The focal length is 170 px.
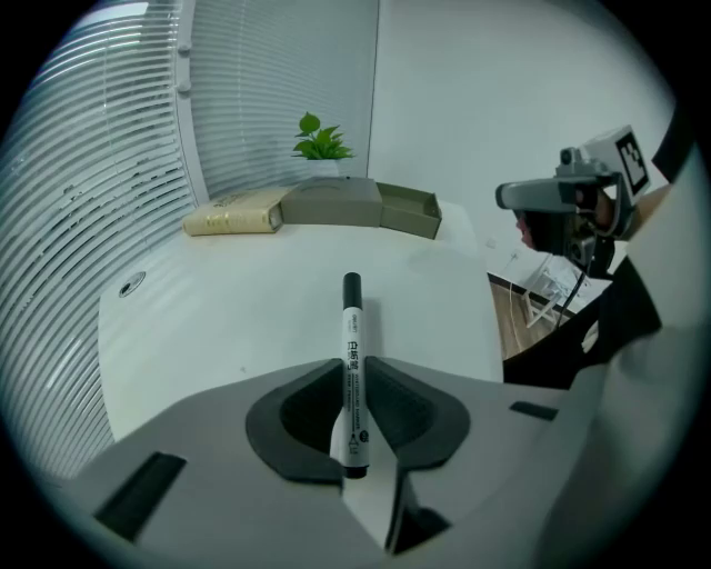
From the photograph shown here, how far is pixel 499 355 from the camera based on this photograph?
0.13m

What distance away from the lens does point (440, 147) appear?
0.87 m

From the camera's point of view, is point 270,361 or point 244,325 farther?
point 244,325

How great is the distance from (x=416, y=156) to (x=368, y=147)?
335 mm

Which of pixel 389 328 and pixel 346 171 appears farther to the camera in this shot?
pixel 346 171

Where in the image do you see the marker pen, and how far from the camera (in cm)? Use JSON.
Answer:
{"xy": [351, 345], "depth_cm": 11.9}

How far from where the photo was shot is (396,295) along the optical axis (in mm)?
180

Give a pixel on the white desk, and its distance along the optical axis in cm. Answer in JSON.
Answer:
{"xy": [222, 333], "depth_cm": 13.0}

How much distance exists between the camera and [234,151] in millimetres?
325

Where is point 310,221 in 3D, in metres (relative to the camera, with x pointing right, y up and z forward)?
(-0.083, 0.113, 0.294)

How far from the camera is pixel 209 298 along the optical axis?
0.518 feet

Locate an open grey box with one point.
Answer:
(409, 209)

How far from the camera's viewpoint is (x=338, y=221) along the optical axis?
0.29 metres

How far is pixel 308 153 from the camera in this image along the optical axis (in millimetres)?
406

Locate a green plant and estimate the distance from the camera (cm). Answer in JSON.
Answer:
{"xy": [321, 139], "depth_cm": 41.4}

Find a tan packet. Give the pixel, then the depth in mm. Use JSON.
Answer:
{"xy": [233, 213], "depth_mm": 239}

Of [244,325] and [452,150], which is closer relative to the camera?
[244,325]

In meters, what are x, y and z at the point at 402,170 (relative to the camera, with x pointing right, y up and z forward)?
(0.341, 0.808, 1.049)

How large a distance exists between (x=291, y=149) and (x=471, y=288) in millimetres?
688

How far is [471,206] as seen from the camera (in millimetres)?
1057

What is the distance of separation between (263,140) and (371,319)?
59.9 centimetres

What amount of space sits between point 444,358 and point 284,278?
186mm
